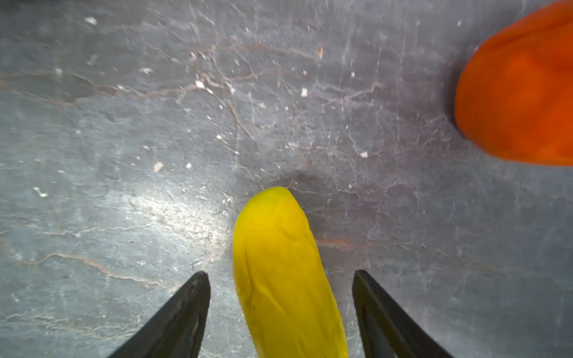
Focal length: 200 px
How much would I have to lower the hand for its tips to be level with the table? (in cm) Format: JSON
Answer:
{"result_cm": 3.7}
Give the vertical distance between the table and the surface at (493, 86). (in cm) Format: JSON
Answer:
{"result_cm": 3.1}
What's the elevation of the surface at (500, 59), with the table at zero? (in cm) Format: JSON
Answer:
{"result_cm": 3.1}
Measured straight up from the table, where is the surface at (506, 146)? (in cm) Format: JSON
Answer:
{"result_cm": 3.0}
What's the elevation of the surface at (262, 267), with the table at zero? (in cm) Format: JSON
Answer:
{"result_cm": 3.9}
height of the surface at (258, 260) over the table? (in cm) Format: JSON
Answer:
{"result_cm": 3.8}
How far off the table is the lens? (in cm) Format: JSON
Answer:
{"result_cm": 12.7}
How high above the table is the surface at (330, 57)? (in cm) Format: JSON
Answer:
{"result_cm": 0.0}
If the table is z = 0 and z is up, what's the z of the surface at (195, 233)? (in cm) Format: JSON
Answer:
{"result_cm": 0.0}
